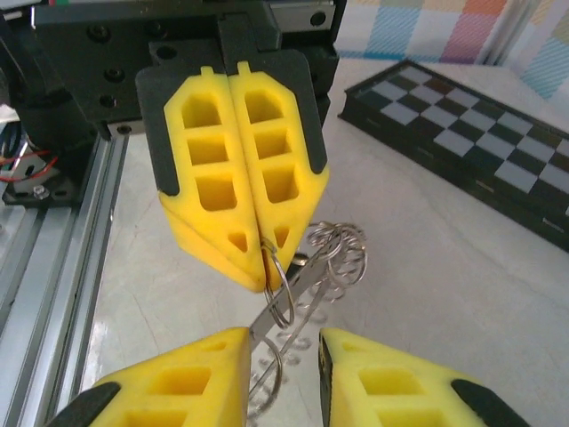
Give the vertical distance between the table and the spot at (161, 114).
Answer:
It's 22.1cm up.
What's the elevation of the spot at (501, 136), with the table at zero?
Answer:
Its height is 4.1cm.
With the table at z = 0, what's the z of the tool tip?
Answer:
I'd estimate 18.7cm.
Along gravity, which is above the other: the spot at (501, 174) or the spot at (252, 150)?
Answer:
It's the spot at (252, 150).
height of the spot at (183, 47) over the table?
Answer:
It's 22.8cm up.
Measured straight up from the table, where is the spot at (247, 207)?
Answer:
Its height is 20.5cm.
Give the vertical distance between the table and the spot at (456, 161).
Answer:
It's 3.3cm up.
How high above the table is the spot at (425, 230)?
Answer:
It's 0.0cm up.
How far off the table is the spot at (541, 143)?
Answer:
Its height is 4.0cm.
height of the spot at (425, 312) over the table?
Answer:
It's 0.0cm up.
